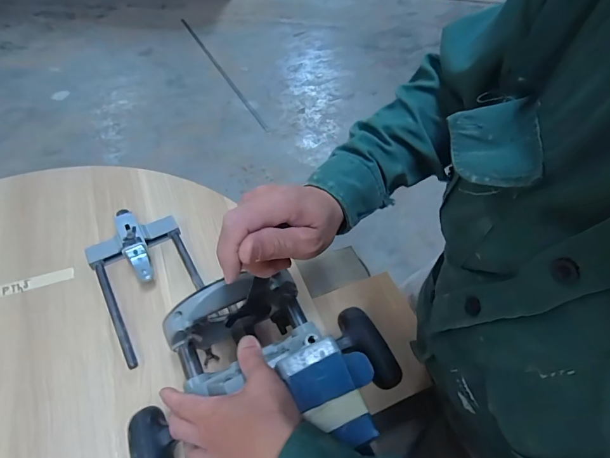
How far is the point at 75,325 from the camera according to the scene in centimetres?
51.0

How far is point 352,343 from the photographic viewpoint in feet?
1.344

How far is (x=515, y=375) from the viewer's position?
24.4 cm

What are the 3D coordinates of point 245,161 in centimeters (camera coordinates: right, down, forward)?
(-30.2, -34.4, 187.4)

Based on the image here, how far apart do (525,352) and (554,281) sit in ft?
0.174

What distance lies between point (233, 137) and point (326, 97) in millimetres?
662

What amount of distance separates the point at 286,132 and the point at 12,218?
1.573 m

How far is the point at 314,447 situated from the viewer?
26.8cm

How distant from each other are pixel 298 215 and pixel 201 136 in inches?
72.69

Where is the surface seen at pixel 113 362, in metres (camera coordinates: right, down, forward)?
(-0.246, 0.172, 0.474)

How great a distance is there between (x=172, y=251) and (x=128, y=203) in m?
0.135

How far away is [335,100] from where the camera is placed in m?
2.205

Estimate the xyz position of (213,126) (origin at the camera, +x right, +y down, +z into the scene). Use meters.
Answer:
(-0.505, -0.565, 2.026)

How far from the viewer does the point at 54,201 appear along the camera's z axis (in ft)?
2.040

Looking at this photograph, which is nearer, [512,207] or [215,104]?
[512,207]

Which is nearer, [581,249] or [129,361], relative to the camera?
[581,249]

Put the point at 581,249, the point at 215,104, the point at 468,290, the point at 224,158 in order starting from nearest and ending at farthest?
the point at 581,249 < the point at 468,290 < the point at 224,158 < the point at 215,104

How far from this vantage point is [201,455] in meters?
0.329

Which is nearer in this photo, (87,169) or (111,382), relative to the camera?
(111,382)

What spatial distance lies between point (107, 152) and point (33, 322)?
1.638 metres

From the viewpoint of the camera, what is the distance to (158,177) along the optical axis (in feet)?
2.133

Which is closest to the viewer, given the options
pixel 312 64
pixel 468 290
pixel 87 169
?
pixel 468 290

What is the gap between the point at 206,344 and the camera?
1.522ft
